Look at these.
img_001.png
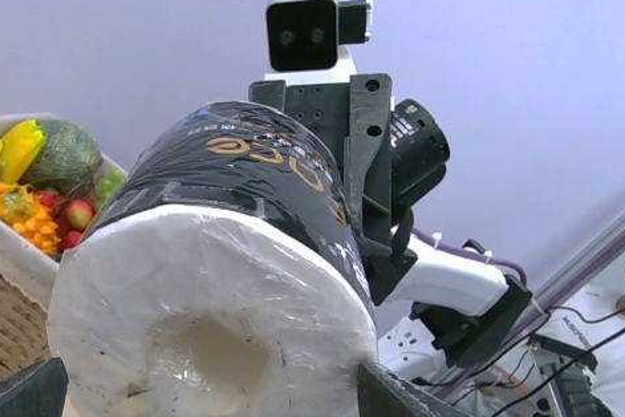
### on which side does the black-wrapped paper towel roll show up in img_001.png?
left

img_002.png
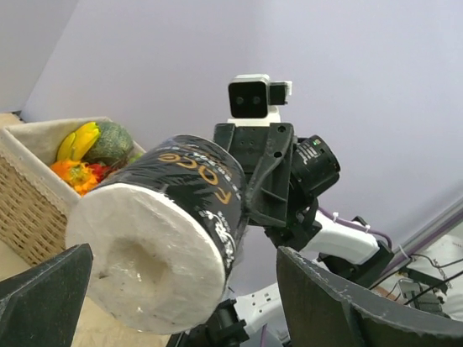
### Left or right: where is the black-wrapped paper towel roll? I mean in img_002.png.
left

